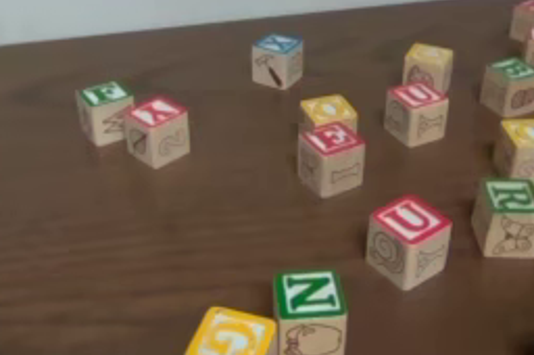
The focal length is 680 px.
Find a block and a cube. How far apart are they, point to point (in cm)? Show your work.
Block: at (234, 345), depth ≈ 26.9 cm
Cube: at (307, 291), depth ≈ 29.5 cm
Gap in the image plane ≈ 3.4 cm
Depth gap = 29.5 − 26.9 = 2.6 cm
Distance = √(gap in the image plane² + depth gap²) = √(3.4² + 2.6²) = 4.3 cm
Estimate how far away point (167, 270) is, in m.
0.35
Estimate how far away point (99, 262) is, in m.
0.35
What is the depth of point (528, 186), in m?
0.36
